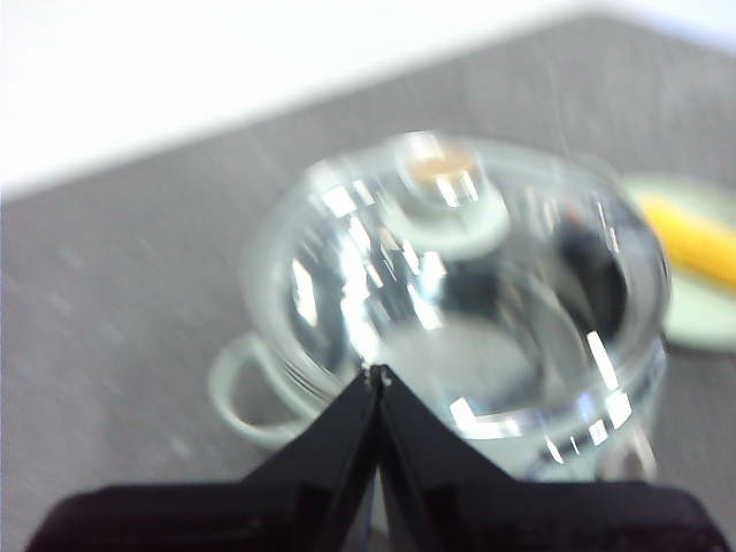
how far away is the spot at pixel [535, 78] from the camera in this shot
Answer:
29.4 inches
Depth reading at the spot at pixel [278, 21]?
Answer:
30.1 inches
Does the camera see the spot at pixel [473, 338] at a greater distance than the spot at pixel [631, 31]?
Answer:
No
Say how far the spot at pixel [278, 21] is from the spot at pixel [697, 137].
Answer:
22.7 inches
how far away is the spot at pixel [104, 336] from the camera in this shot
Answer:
18.5 inches
